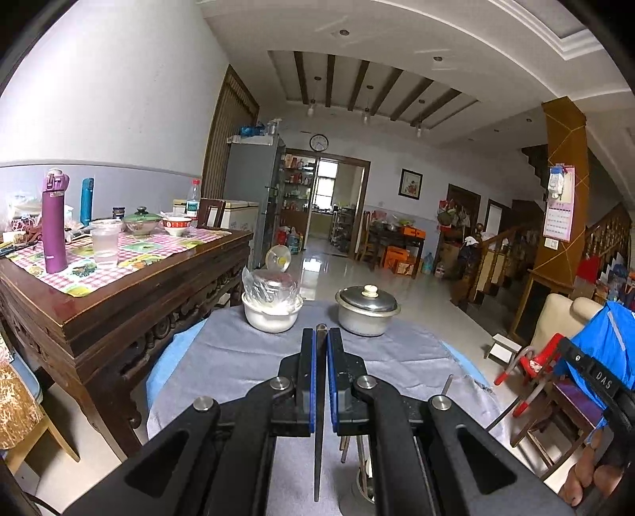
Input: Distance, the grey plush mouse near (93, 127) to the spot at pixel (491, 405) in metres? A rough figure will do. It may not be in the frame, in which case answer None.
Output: None
Input: the depth at the plastic-wrapped dish in metres? A rough figure will do. It may not be in the frame, in which case answer None.
Output: 0.65
Input: Which of the spot at pixel (287, 220) and the spot at pixel (249, 178) is at the greater distance from the camera?
Output: spot at pixel (287, 220)
